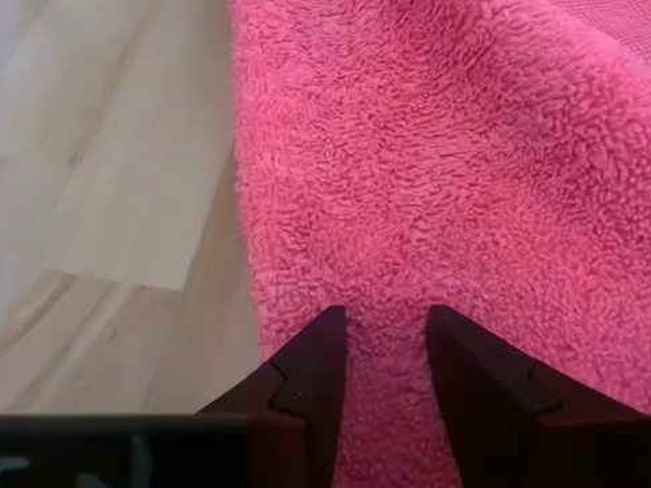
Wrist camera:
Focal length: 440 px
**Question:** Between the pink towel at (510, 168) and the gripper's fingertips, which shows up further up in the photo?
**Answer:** The pink towel at (510, 168).

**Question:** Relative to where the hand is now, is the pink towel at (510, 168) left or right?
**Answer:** Right.

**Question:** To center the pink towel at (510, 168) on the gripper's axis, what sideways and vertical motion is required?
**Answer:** Right 3.7 centimeters and up 3.1 centimeters.

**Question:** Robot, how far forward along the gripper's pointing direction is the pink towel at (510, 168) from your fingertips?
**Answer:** About 3.5 centimeters.

